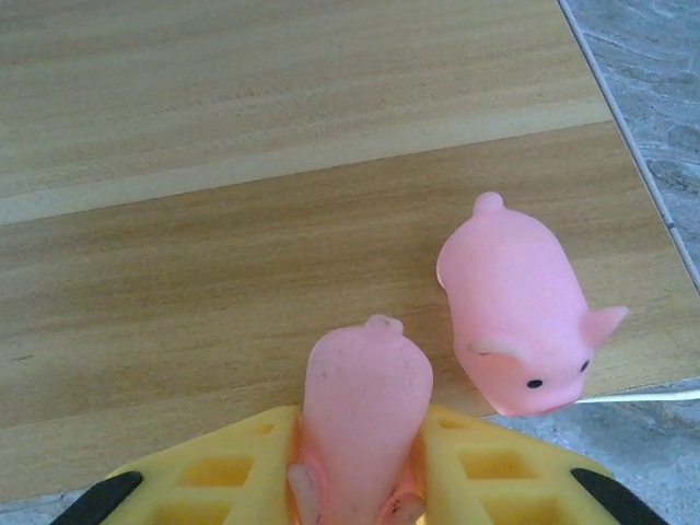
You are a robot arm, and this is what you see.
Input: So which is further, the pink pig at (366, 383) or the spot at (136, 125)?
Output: The spot at (136, 125) is farther.
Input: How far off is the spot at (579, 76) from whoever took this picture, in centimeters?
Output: The depth is 13.9 centimeters.
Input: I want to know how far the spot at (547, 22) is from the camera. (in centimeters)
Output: Somewhere near 14.7 centimeters.
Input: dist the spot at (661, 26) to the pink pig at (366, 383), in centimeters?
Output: Just about 43.0 centimeters.
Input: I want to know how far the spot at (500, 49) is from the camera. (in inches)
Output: Depth: 5.7 inches.
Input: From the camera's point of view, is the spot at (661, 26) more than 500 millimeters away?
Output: no
